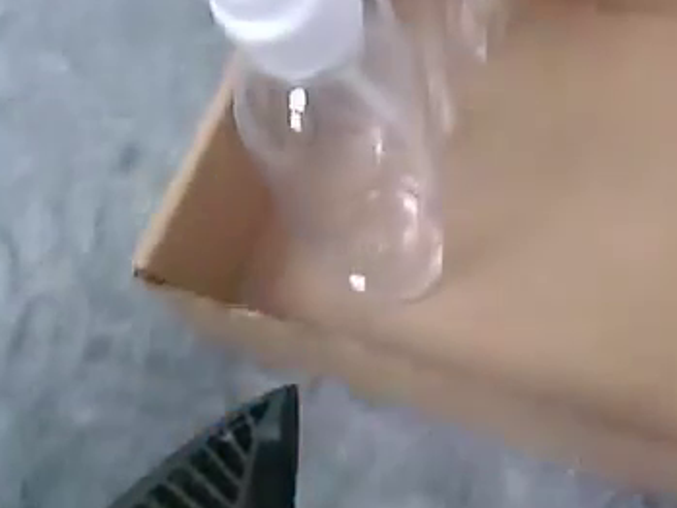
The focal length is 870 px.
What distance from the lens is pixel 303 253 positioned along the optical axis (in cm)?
27.8

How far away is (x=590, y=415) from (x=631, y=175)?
0.080m

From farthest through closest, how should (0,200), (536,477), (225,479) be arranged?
(0,200)
(536,477)
(225,479)

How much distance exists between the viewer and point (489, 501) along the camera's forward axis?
0.780ft

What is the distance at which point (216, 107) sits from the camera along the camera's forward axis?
24.7 centimetres

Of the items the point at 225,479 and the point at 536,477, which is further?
the point at 536,477

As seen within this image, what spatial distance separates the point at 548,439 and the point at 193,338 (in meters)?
0.112

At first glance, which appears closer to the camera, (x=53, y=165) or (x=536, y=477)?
(x=536, y=477)

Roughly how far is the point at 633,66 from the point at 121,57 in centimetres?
18.1

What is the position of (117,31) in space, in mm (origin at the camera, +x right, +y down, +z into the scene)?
(-81, -82, 331)

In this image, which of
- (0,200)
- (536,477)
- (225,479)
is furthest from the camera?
(0,200)

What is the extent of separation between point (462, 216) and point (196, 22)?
127mm

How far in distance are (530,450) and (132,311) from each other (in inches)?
5.09

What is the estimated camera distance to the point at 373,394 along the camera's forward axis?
0.255 metres

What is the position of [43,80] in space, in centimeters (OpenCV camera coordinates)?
(-10.6, -6.3, 32.7)

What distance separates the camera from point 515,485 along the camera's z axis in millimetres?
238

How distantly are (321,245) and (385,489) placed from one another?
0.078 meters

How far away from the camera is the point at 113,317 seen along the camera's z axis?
28.0 centimetres

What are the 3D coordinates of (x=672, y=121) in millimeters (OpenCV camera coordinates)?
(107, -43, 276)

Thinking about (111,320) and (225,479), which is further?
(111,320)

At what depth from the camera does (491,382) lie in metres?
0.248

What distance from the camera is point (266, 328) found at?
230mm

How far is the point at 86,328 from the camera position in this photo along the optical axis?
279 mm
